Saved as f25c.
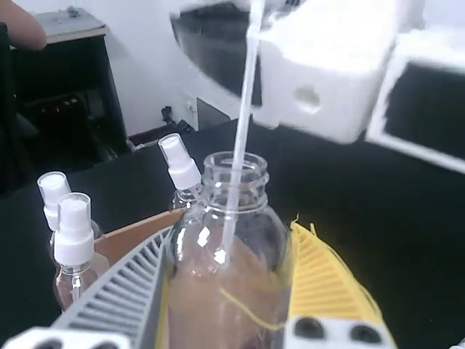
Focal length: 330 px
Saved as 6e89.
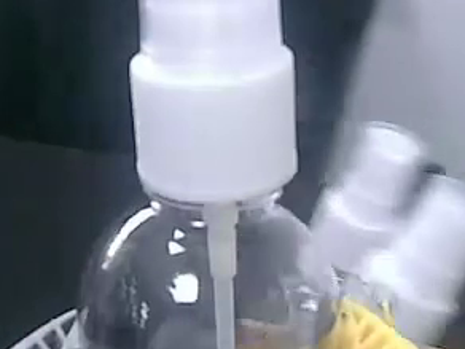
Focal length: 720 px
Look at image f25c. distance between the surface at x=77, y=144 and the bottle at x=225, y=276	183 centimeters
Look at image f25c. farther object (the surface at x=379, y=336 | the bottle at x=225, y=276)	the bottle at x=225, y=276
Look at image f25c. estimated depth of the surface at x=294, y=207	44 centimeters
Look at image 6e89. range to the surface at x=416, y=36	182 centimeters
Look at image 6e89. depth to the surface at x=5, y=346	30 centimeters
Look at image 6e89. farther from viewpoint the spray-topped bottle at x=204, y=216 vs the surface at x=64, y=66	the surface at x=64, y=66
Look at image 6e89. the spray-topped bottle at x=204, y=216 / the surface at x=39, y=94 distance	57 centimeters
